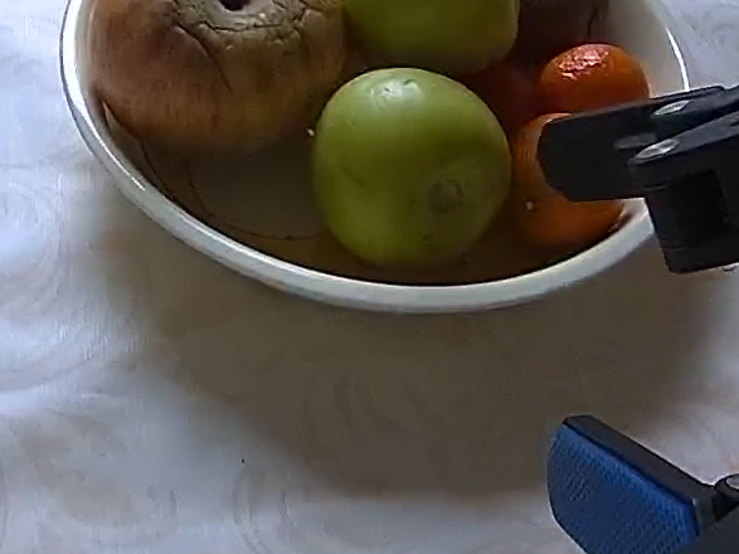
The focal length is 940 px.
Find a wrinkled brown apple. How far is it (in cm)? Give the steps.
Position in the image: (214, 42)
Edge pixels: (88, 33), (343, 33)
Size in the image = 343 - 88 = 255 px
Actual size: about 6.6 cm
Distance from the camera = focal length * actual size / size in the image = 940 * 6.6 / 255 = 24.3 cm
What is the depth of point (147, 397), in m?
0.23
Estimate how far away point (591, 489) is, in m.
0.12
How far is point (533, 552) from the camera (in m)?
0.21
